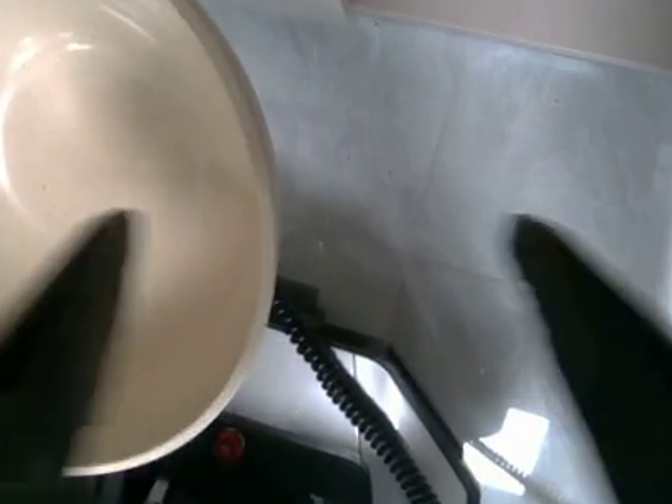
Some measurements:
What distance is the surface at (465, 104) from the camera at? Roughly is fine.
about 71 centimeters

Distance of the surface at (243, 0) relative to the surface at (430, 272)? Roughly is fine.
about 40 centimeters

Measure how much further back the surface at (501, 80) is relative to the surface at (243, 0). Roughly is fine.
about 12 centimeters

what is distance of the surface at (604, 184) to the camera
Roughly is fine.
about 71 centimeters

Compute the depth of the surface at (430, 272) in camera coordinates. Roughly is fine.
about 74 centimeters

